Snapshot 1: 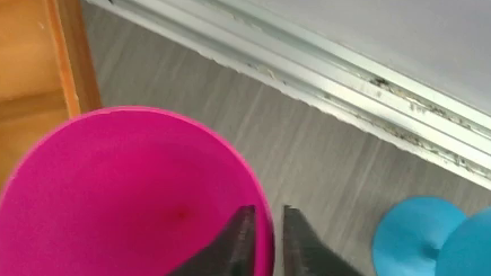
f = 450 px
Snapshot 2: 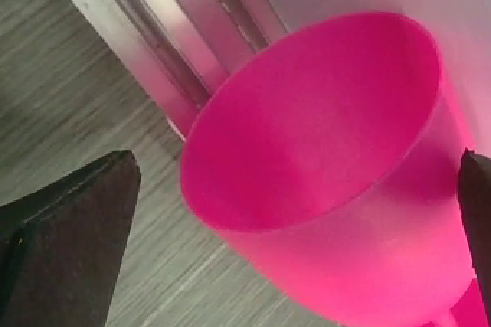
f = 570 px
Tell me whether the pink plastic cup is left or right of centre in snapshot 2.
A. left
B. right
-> B
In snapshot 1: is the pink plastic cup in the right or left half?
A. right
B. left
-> B
